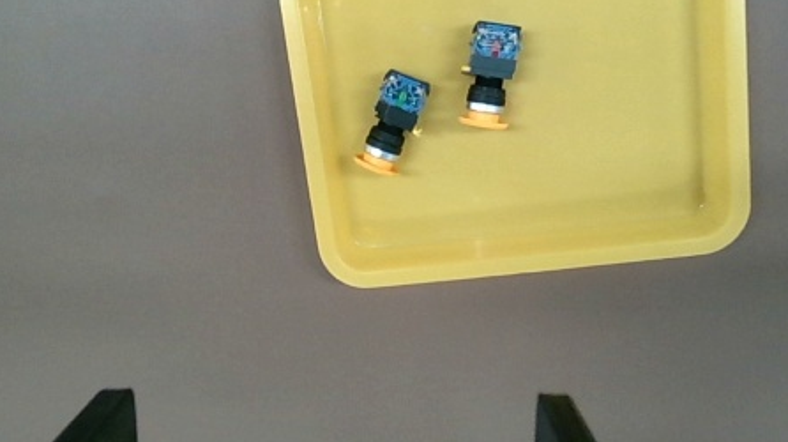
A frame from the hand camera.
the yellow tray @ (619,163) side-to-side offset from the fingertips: right 7.8 inches
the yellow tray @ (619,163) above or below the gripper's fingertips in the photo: above
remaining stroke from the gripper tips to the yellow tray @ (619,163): 15.1 inches
